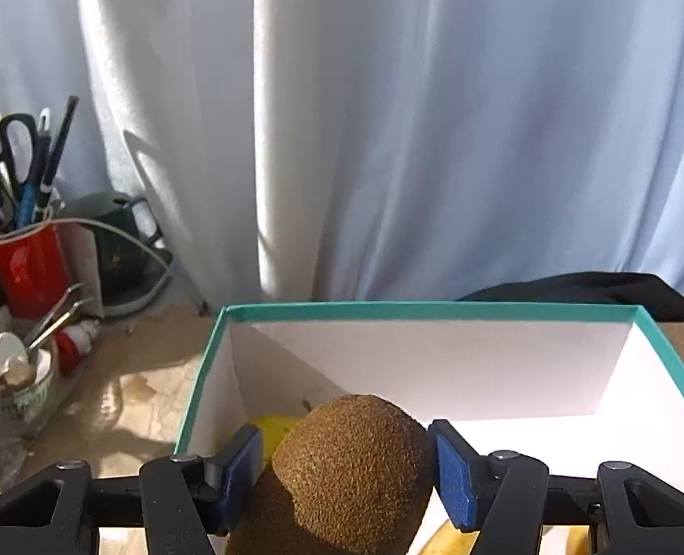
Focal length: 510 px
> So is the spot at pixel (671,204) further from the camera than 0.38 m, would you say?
Yes
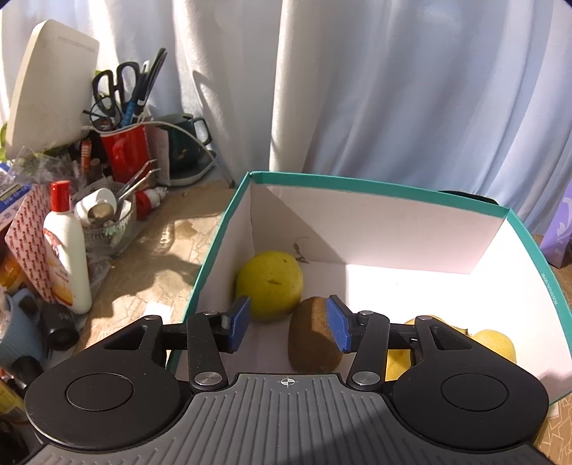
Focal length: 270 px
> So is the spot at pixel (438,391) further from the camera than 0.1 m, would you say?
No
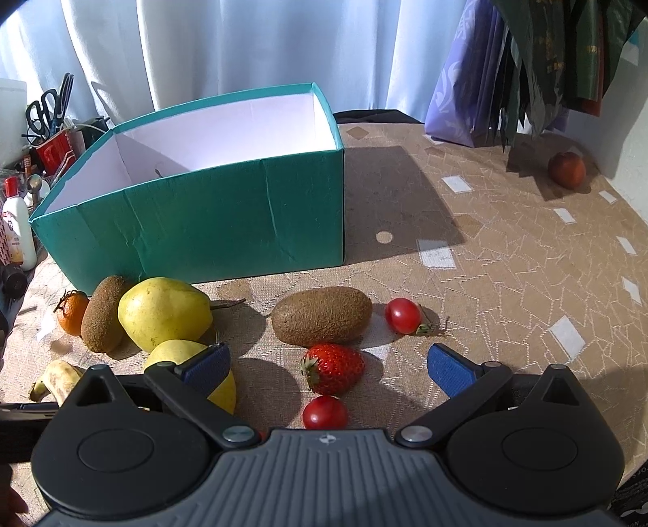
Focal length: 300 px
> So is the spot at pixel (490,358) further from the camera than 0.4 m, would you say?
No
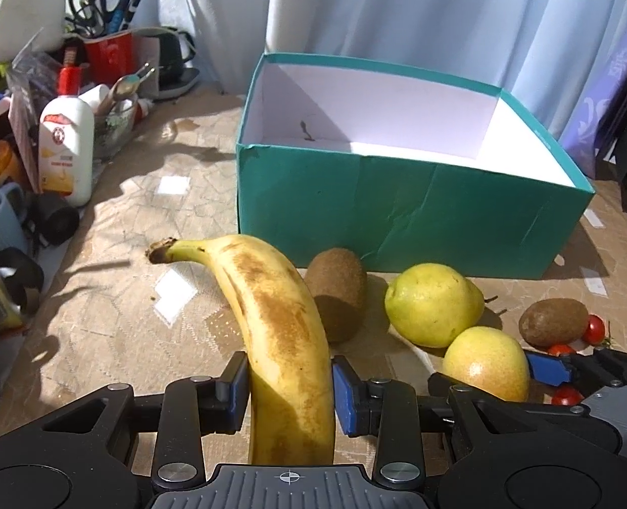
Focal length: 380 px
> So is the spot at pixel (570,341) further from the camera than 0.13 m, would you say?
Yes
